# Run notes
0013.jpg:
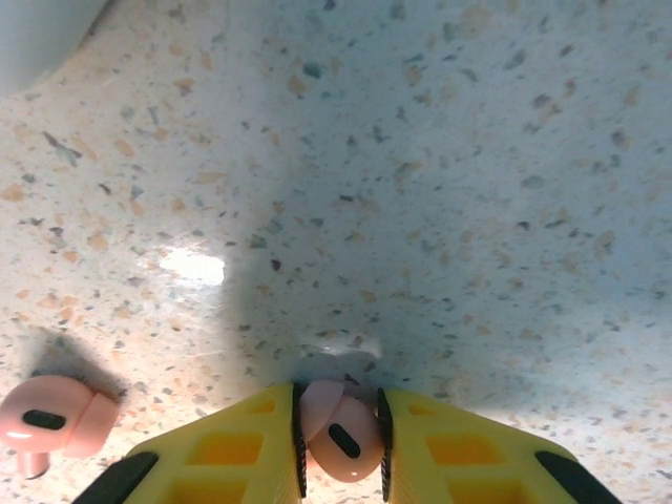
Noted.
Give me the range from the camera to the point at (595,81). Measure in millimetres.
In this image, the depth of the point at (595,81) is roughly 65 mm.
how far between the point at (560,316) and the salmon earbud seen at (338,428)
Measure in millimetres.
The 3D distance between the point at (560,316) and the salmon earbud seen at (338,428) comes to 50 mm.
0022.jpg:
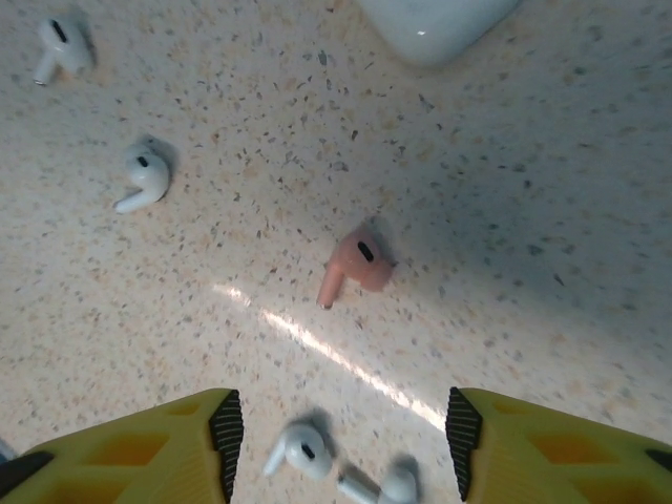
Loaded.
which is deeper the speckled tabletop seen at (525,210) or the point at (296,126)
Of the speckled tabletop seen at (525,210) and the point at (296,126), the more remote from the camera is the point at (296,126).
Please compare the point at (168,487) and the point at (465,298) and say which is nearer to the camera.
From the camera's viewpoint, the closer of the point at (168,487) and the point at (465,298) is the point at (168,487).
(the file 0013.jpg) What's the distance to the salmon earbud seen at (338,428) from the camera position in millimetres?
Seen from the camera, the salmon earbud seen at (338,428) lies at a depth of 79 mm.
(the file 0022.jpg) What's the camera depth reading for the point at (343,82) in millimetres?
The point at (343,82) is at a depth of 144 mm.
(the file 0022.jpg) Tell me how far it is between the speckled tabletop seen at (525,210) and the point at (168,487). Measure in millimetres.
The 3D distance between the speckled tabletop seen at (525,210) and the point at (168,487) comes to 121 mm.
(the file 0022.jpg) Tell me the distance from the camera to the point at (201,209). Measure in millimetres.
The camera is separated from the point at (201,209) by 169 mm.
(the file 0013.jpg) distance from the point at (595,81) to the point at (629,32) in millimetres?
The distance of the point at (595,81) from the point at (629,32) is about 8 mm.
